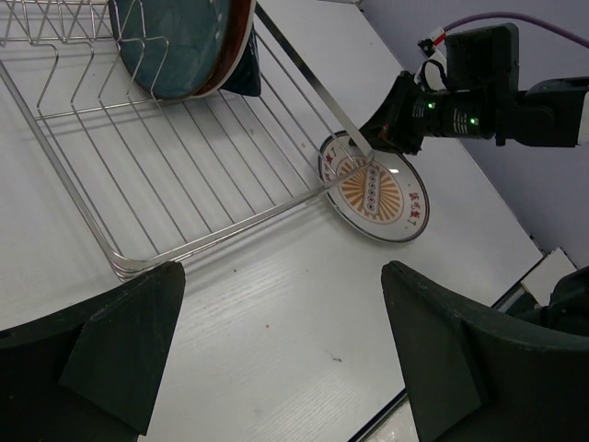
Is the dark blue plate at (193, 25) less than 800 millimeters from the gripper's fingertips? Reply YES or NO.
YES
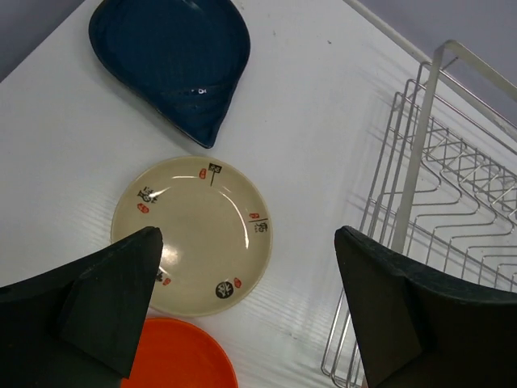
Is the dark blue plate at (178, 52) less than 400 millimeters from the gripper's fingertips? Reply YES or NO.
YES
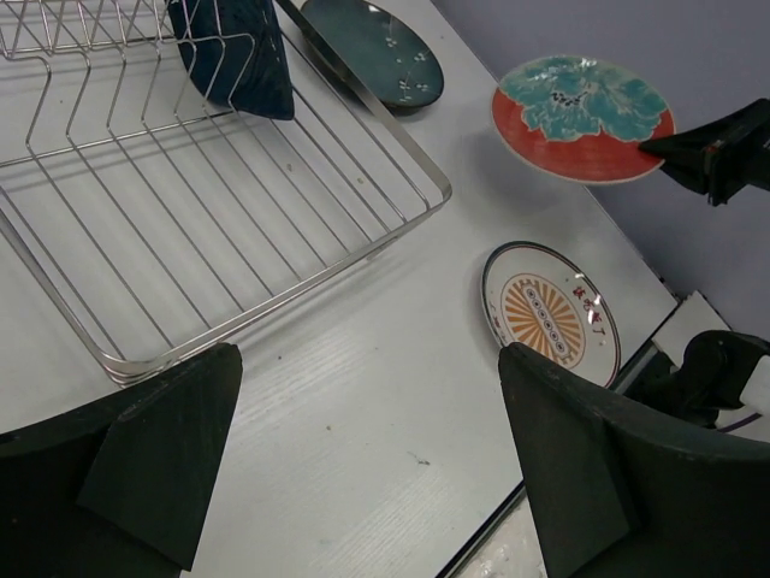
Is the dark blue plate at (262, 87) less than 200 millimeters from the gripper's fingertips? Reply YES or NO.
NO
